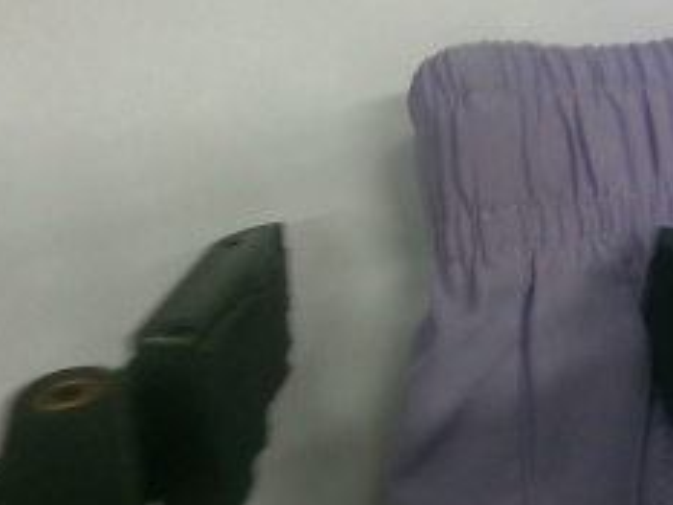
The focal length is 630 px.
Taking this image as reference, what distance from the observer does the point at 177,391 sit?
0.232ft

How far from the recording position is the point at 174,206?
12.5cm

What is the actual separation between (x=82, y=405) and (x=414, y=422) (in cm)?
4.2

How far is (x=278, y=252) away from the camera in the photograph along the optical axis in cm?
9.1

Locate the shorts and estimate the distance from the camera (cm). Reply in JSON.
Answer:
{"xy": [579, 336], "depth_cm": 9.0}

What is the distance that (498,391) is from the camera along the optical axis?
0.09 meters

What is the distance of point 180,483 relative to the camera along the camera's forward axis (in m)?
0.07

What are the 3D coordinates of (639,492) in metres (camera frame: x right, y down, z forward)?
(0.042, 0.034, 0.083)

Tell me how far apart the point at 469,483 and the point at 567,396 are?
19 millimetres

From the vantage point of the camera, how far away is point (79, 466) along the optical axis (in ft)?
0.20

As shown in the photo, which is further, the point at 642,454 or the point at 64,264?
the point at 64,264

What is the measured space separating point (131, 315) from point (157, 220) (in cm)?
1.9

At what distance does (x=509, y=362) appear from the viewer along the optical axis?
0.290 ft

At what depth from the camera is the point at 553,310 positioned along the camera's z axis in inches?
3.61

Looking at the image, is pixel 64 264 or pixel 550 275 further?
pixel 64 264

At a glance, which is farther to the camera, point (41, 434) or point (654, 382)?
point (654, 382)

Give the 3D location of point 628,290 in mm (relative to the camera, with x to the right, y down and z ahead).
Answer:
(46, 6, 94)

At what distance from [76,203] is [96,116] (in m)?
0.02
